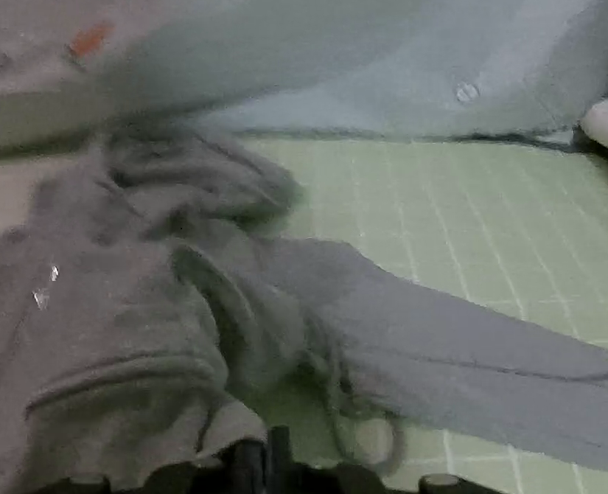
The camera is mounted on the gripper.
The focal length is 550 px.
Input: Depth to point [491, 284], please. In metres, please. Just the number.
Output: 0.404
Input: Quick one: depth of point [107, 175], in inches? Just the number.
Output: 20.1
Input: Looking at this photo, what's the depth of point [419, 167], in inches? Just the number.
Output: 22.3
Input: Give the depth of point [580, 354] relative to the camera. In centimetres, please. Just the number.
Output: 33.6
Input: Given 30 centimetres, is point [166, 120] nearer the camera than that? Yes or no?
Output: No.
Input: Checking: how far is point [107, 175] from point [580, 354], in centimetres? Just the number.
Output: 44.2
